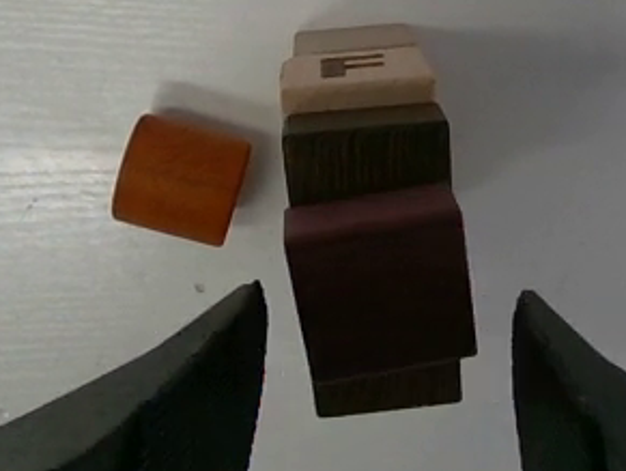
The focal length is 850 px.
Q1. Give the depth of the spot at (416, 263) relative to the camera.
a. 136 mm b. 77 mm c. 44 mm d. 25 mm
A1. a

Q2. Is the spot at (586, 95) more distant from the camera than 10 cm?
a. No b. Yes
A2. b

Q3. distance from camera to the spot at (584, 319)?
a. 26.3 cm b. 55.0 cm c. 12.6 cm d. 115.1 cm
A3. a

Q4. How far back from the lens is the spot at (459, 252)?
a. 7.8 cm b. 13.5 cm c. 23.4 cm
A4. b

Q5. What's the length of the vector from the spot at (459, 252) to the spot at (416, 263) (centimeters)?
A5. 0.7 cm

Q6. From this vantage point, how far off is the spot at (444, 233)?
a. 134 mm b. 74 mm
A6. a

